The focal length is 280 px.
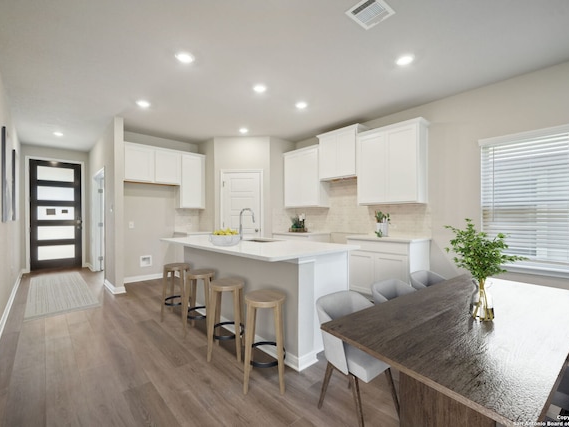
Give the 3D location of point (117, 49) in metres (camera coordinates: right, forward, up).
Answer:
(-1.54, 2.56, 1.50)

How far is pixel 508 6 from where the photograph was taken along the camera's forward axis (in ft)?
6.90

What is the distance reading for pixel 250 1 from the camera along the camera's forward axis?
2029mm

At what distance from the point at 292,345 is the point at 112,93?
359 cm

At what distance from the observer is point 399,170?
3919mm

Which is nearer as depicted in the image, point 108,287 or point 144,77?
point 144,77

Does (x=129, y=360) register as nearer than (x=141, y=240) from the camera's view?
Yes

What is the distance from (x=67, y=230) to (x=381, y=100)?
7.03m

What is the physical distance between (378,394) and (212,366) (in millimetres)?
1275

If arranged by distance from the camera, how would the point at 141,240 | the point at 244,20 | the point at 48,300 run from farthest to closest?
the point at 141,240, the point at 48,300, the point at 244,20

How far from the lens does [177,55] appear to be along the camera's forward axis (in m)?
2.67

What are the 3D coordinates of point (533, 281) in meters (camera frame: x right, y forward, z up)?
(2.68, 3.10, -0.73)

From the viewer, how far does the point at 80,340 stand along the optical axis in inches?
107

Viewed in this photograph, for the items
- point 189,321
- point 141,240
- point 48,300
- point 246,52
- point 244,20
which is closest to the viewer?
point 244,20

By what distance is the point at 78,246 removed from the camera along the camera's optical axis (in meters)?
6.47

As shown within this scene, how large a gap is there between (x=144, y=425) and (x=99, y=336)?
1573mm

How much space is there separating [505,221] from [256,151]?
396cm

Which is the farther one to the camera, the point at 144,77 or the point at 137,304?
the point at 137,304

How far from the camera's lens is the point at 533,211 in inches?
123

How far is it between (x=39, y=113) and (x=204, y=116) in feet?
7.90

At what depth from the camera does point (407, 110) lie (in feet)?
13.5

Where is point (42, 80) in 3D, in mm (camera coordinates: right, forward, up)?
(-2740, 3137, 1503)

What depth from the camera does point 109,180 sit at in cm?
458
